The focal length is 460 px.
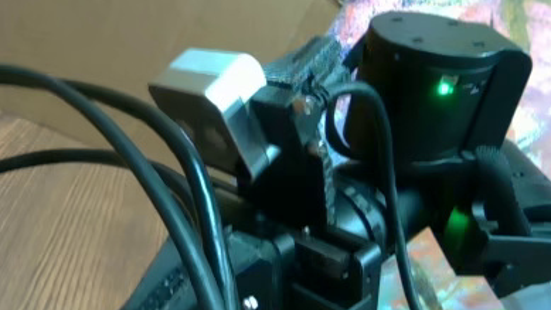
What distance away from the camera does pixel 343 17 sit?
0.80 metres

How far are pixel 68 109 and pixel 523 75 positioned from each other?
75.8 centimetres

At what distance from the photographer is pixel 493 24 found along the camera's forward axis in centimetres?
83.7

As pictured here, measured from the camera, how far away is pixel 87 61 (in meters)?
0.76

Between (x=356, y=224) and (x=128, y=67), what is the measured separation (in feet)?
2.16

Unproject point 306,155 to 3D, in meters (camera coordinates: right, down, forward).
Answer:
(0.011, 0.000, 0.165)

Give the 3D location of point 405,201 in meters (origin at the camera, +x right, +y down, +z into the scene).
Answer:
(0.064, 0.023, 0.231)

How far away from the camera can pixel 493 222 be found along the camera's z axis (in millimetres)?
235

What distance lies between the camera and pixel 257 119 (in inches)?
6.26

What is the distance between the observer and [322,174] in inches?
6.65

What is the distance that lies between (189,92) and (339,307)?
9.4 centimetres

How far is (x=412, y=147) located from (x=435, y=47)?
0.04 m

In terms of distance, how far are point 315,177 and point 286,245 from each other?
27 millimetres

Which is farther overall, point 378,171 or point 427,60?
point 378,171

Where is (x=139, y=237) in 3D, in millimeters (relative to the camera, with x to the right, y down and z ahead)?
(-221, 133, 725)

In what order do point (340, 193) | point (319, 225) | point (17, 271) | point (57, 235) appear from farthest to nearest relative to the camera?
point (57, 235) > point (17, 271) > point (340, 193) > point (319, 225)

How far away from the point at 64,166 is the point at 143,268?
0.24 meters

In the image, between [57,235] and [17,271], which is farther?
[57,235]

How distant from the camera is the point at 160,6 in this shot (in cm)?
72.7

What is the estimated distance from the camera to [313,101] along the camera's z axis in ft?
0.52

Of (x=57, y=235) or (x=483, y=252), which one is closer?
(x=483, y=252)

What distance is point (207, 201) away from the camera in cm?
9.7

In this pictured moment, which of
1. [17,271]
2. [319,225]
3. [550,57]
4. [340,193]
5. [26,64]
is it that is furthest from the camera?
[550,57]
